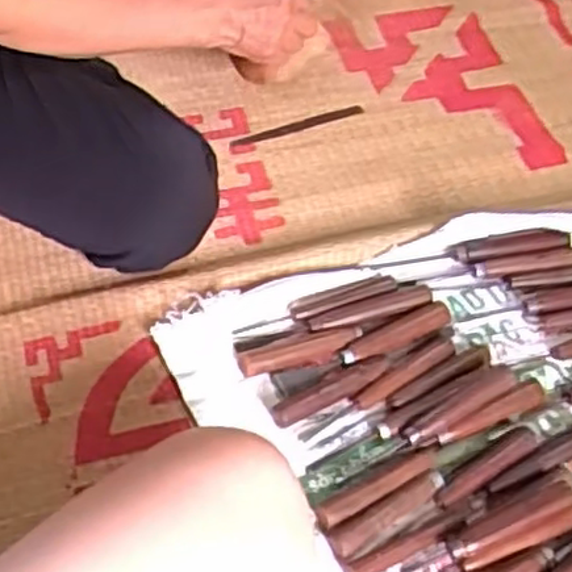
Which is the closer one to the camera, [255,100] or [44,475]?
[44,475]

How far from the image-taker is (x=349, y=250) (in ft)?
2.672

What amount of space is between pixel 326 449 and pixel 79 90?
0.394 metres

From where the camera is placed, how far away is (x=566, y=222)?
0.853 metres

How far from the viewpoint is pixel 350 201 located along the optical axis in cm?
89.0

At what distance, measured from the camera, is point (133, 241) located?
28.37 inches

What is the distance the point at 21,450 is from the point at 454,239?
1.499 feet

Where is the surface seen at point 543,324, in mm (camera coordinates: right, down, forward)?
(238, 36, 809)

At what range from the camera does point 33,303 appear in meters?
0.746

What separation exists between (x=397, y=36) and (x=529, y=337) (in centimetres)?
45.8

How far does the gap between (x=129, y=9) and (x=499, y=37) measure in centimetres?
51.6

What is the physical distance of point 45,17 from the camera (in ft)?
2.415

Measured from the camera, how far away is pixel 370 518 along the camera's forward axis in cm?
66.2

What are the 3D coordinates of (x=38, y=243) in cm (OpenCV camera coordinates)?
(-24.4, -4.2, 79.9)

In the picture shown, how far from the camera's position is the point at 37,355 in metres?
0.736

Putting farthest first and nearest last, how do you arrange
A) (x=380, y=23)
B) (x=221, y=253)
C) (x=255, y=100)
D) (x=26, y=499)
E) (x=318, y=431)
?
(x=380, y=23) → (x=255, y=100) → (x=221, y=253) → (x=318, y=431) → (x=26, y=499)

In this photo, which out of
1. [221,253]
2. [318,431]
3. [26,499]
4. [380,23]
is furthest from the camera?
[380,23]

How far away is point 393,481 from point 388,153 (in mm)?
401

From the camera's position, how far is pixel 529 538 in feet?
2.177

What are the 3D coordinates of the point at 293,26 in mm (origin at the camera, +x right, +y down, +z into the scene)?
(6, -267, 871)

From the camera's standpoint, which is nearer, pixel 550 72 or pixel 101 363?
pixel 101 363

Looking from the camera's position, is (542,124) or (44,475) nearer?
(44,475)

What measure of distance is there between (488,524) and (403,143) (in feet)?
1.488
